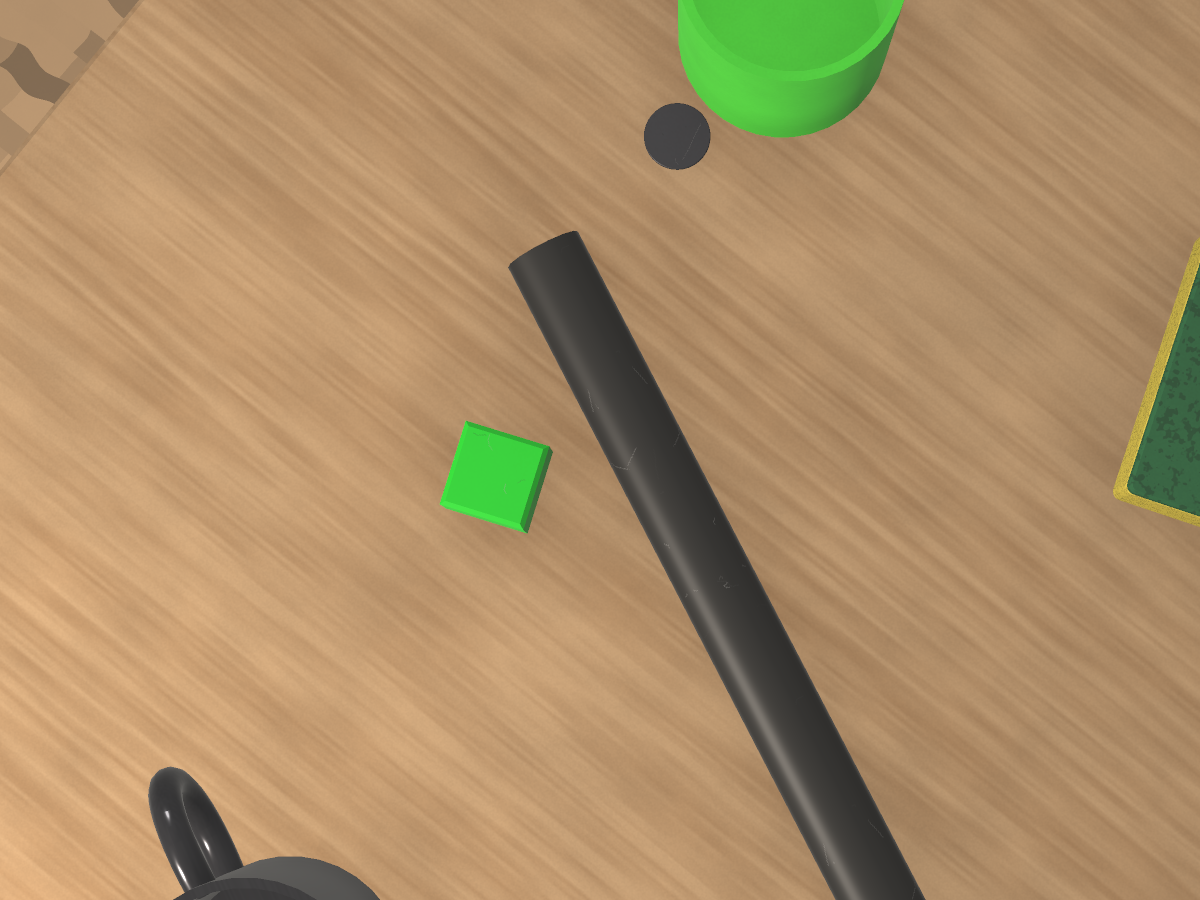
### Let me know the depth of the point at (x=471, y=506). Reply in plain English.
Approximately 915 mm.

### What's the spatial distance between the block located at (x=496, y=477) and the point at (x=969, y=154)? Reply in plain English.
That's roughly 186 mm.

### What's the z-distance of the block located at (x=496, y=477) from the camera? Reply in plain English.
Roughly 915 mm from the viewpoint.

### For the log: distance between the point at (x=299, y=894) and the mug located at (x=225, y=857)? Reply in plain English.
The distance is about 76 mm.

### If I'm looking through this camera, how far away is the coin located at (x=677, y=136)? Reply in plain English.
The camera is 947 mm from the coin located at (x=677, y=136).

